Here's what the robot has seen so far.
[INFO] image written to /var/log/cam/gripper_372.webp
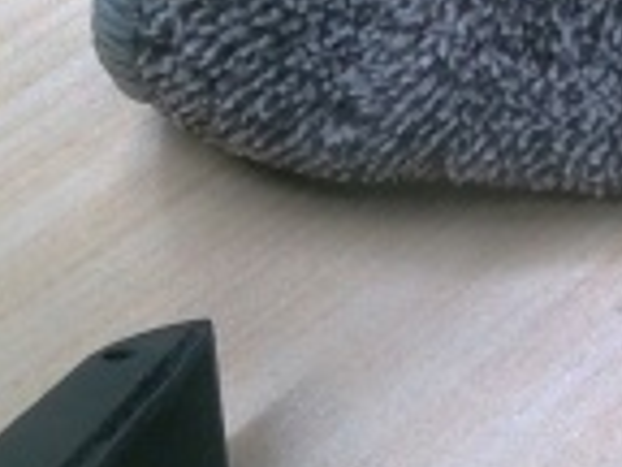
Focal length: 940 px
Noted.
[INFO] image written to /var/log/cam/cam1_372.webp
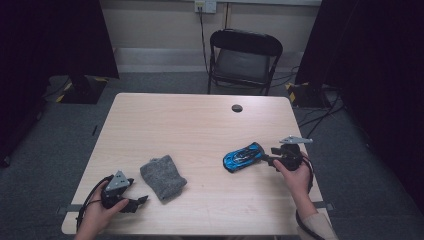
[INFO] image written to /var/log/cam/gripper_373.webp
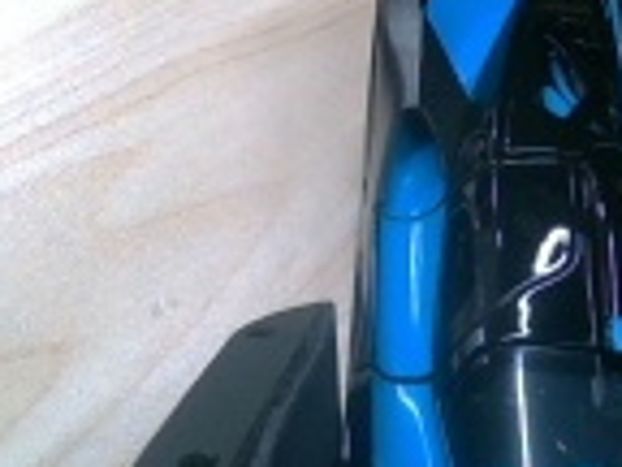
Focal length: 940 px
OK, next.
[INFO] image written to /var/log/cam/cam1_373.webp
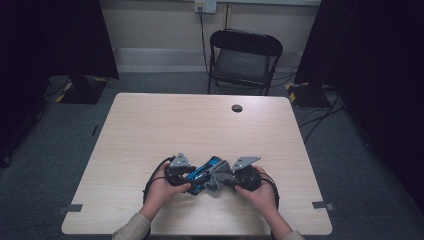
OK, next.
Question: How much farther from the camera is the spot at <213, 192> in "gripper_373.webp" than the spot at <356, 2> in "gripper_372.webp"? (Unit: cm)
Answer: 2.9 centimeters

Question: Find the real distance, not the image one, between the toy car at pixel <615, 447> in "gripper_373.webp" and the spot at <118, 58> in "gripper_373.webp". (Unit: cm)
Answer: approximately 11.3 centimeters

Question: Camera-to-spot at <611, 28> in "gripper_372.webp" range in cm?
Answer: approximately 12.1 centimeters

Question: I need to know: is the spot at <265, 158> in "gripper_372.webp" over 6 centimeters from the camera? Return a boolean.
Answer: true

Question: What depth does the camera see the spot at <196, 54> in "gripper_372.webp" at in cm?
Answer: approximately 12.4 centimeters

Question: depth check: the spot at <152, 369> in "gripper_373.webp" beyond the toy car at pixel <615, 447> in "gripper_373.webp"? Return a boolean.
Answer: true

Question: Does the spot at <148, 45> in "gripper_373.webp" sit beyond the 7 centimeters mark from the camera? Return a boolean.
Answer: true

